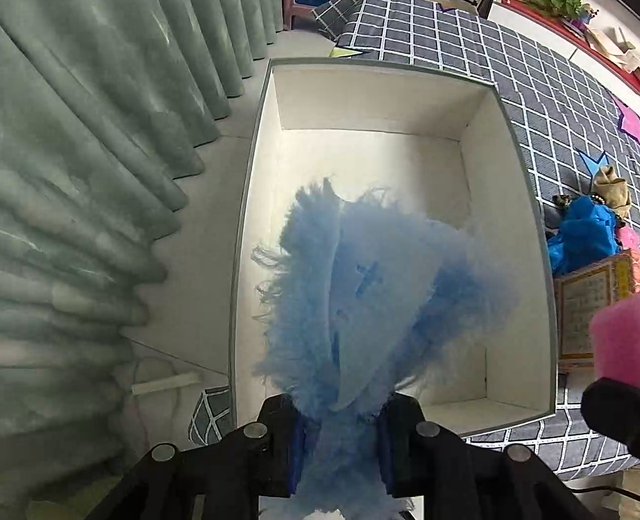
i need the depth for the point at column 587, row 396 That's 0.059 meters.
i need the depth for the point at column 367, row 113 That's 0.280 meters.
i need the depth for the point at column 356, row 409 That's 0.078 meters.
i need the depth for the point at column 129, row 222 That's 0.713 meters.
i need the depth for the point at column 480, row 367 That's 0.234 meters.
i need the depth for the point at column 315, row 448 That's 0.080 meters.
